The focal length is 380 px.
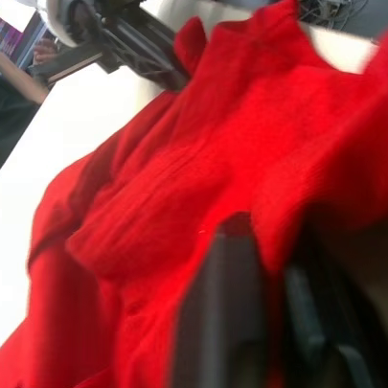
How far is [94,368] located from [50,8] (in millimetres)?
217

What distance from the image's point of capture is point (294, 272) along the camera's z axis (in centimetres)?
6.4

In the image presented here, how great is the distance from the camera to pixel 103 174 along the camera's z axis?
0.723 ft

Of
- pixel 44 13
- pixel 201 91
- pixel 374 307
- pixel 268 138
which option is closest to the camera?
pixel 374 307

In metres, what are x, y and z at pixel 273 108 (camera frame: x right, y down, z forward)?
(0.031, -0.033, 0.144)

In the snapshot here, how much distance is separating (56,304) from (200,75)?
0.425 ft

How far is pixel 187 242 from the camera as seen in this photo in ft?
0.44

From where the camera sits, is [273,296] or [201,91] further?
[201,91]

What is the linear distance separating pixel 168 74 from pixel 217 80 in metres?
0.04

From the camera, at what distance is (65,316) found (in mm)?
174

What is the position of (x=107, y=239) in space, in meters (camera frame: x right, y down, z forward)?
(-0.034, 0.018, 0.152)

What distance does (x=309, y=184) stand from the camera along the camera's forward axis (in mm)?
70

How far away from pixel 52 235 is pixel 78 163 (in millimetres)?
53

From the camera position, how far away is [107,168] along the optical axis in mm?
221

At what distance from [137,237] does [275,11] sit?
5.30 inches

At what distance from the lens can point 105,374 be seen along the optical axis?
0.489 ft

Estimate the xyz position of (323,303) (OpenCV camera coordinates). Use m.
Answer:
(0.021, 0.018, 0.060)

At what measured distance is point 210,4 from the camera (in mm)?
259

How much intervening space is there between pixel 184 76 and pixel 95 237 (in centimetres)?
10.1

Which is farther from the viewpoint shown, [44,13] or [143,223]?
[44,13]

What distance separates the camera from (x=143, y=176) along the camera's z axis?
16.9 centimetres

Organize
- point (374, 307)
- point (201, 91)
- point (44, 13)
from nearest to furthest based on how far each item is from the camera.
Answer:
point (374, 307), point (201, 91), point (44, 13)

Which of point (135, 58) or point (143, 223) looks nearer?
point (143, 223)
